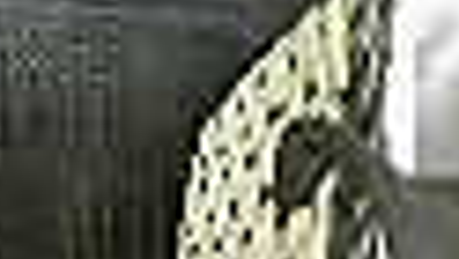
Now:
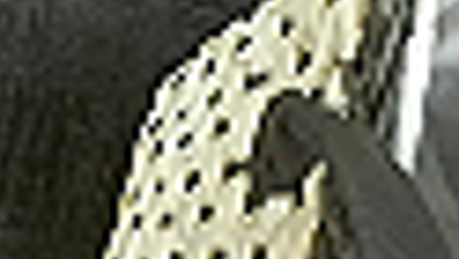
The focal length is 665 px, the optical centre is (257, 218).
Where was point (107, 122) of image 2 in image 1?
hidden
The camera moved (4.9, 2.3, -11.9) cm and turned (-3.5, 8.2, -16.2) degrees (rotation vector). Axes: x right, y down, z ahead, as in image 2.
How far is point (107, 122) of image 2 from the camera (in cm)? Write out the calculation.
In image 1: hidden, so can't triangulate
Depth ≈ 46.3 cm
